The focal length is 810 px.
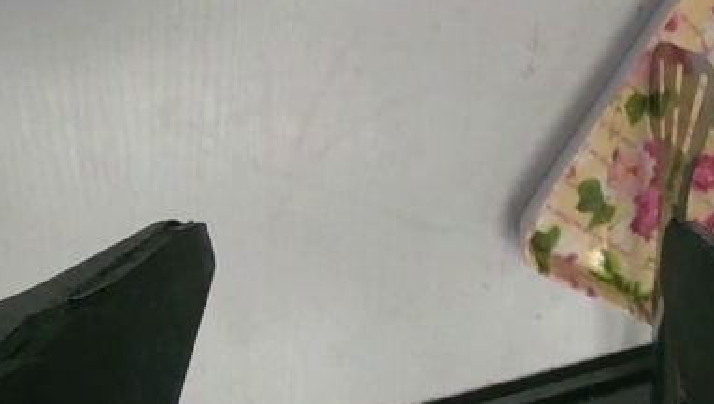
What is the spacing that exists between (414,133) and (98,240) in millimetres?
138

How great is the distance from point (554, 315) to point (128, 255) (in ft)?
1.212

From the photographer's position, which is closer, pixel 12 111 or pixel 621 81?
pixel 12 111

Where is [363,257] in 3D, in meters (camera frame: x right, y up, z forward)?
(0.004, -0.025, 0.386)

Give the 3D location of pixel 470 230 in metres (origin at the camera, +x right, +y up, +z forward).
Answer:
(0.057, -0.014, 0.406)

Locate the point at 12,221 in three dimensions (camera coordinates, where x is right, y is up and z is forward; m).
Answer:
(-0.126, -0.006, 0.312)

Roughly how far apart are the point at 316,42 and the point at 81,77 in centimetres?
8.9

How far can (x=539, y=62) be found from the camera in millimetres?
374

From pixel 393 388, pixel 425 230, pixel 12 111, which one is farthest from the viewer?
pixel 393 388

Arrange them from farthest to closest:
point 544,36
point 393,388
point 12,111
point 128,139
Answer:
point 393,388 > point 544,36 > point 128,139 > point 12,111

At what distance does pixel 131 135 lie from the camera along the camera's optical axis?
0.314 m

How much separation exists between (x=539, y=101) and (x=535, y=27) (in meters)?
0.039

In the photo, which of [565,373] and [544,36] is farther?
[565,373]

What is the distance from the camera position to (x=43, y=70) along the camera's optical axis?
290 mm

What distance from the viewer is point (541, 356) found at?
1.553 feet

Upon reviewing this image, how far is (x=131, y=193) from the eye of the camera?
325 millimetres

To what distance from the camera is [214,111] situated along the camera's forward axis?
322 millimetres

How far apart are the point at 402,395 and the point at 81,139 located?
22.3cm

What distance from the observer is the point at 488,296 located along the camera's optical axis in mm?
432

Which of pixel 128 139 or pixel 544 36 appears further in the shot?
pixel 544 36

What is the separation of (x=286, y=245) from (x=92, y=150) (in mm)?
95

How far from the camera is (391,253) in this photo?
1.286ft

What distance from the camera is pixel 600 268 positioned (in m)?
0.455
